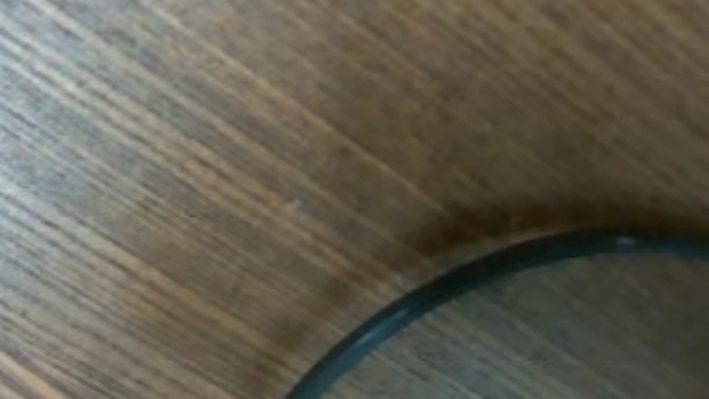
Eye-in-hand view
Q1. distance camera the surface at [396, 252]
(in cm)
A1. approximately 11.7 cm

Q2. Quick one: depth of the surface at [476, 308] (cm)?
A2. approximately 12.1 cm

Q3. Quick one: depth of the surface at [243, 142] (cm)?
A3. approximately 11.1 cm

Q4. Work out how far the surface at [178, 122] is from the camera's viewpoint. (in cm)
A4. approximately 10.9 cm

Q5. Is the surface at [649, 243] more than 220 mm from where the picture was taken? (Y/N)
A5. N

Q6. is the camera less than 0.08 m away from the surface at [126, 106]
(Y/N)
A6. N

